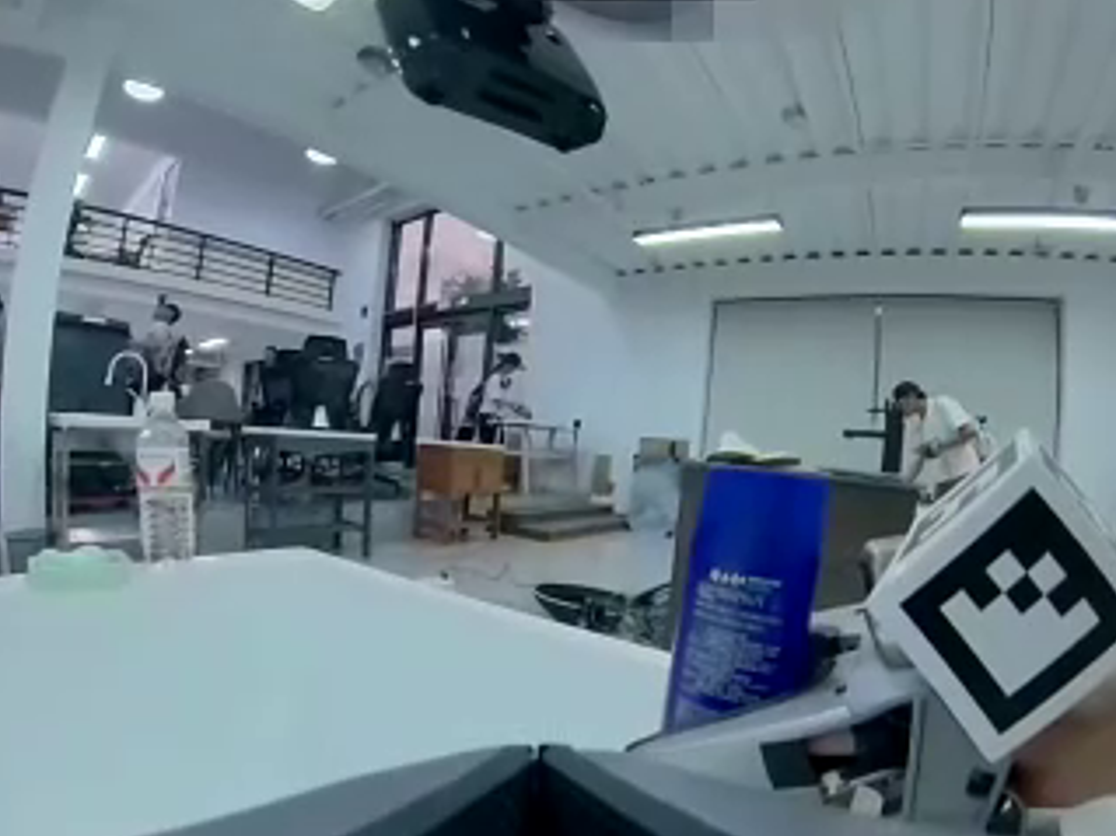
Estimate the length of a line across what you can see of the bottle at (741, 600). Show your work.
Actual size ≈ 5.7 cm
Edges: (679, 594), (812, 607)
Size in pixels = √((812 - 679)² + (607 - 594)²) = 134 px
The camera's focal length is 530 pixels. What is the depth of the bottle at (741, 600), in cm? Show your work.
Depth = focal length · actual size / size in pixels = 530 · 5.7 / 134 = 22.5 cm
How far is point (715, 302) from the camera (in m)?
4.928
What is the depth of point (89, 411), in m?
2.271
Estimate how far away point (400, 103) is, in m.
2.852
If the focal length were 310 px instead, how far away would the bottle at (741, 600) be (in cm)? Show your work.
Depth = focal length · actual size / size in pixels = 310 · 5.7 / 134 = 13.2 cm
